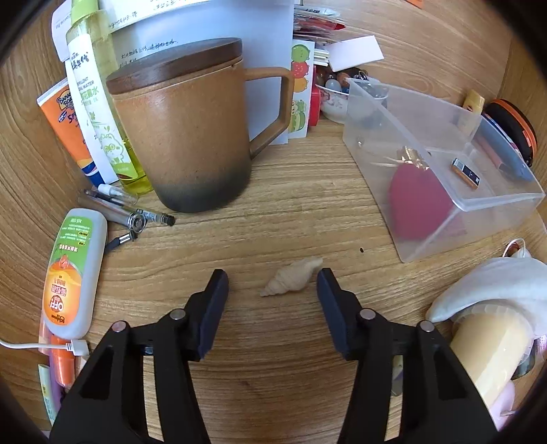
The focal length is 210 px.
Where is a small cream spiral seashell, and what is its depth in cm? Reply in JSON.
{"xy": [291, 277], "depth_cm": 12.4}
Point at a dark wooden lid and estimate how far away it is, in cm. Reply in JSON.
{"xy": [176, 64], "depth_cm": 6.7}
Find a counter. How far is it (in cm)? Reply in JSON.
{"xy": [291, 191], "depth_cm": 16.8}
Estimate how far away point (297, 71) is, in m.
0.151
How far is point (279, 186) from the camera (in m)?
0.172
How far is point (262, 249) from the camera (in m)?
0.139
